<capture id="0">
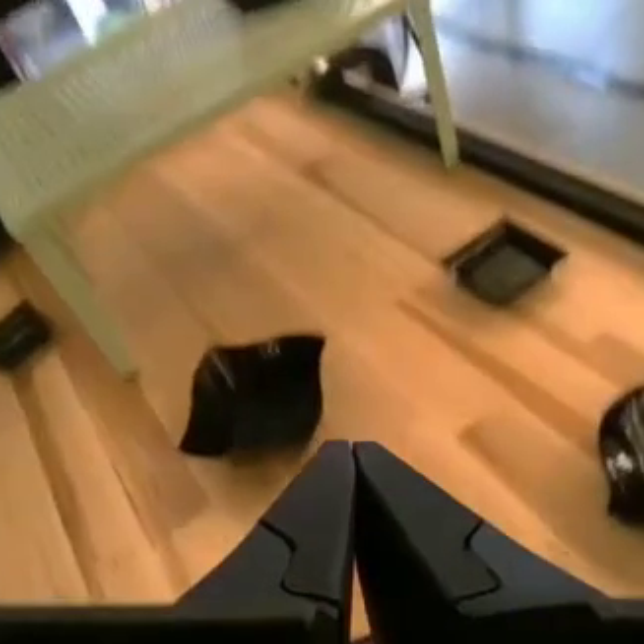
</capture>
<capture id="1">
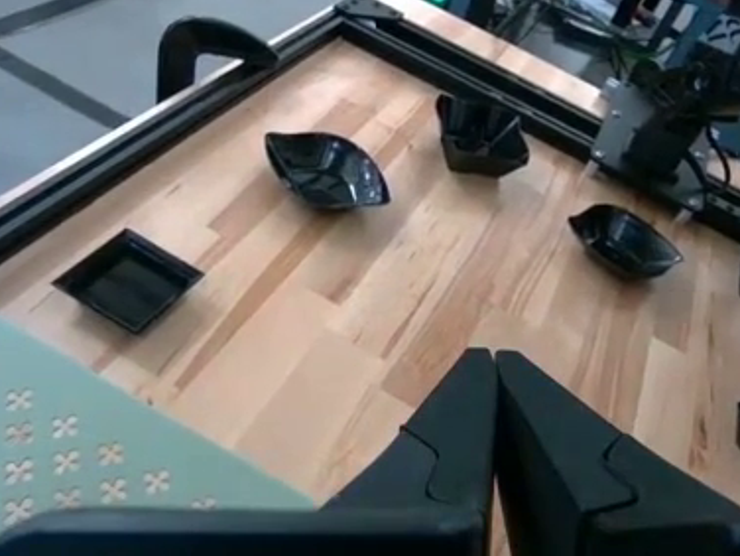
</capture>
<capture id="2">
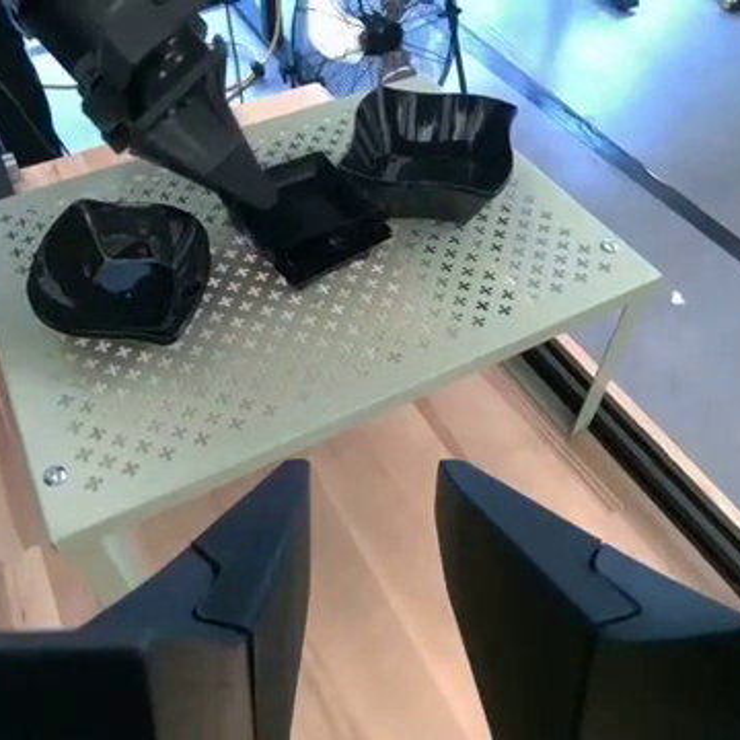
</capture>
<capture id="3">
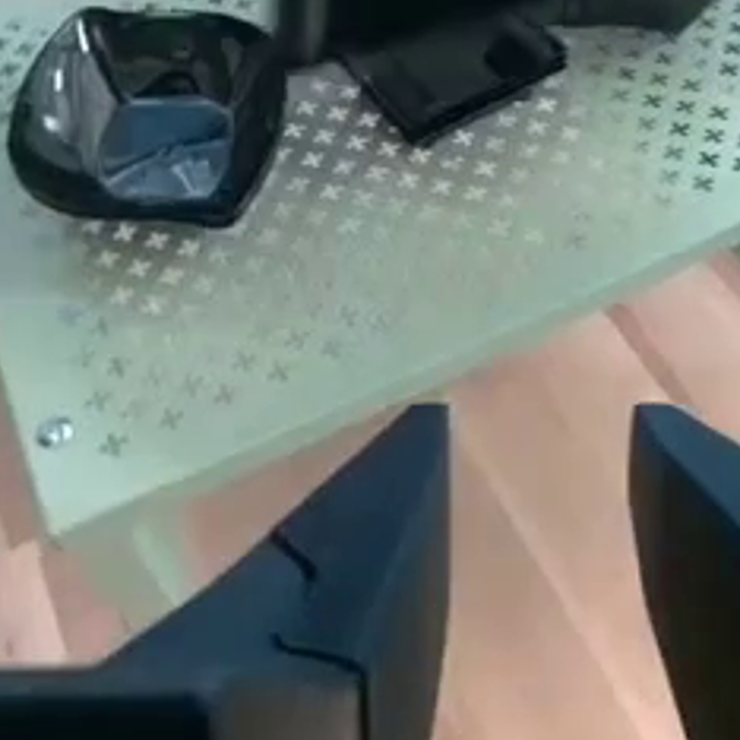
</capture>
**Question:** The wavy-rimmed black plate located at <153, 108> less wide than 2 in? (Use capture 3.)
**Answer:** No.

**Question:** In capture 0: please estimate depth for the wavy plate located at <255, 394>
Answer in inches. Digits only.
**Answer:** 16.2

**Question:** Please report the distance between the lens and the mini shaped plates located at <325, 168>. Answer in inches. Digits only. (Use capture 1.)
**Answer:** 20.2

